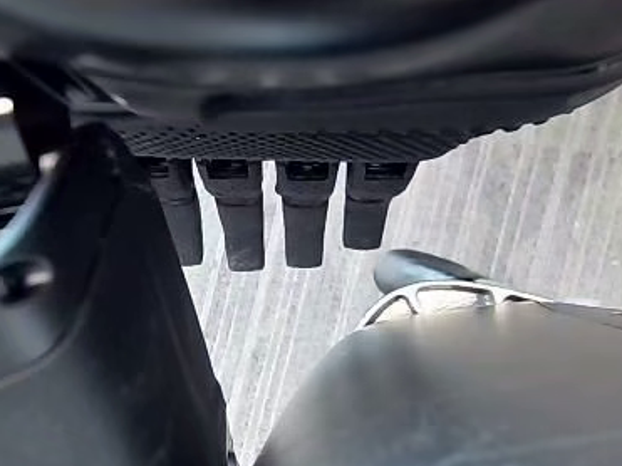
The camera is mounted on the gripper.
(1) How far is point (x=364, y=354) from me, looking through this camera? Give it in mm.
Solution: Approximately 112 mm
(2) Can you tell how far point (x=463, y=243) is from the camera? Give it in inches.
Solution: Approximately 22.7 in
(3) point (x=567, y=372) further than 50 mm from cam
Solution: Yes
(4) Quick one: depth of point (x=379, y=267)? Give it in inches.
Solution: Approximately 20.5 in
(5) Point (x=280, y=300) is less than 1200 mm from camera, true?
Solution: Yes
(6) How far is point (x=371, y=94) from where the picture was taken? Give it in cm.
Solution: Approximately 6.5 cm
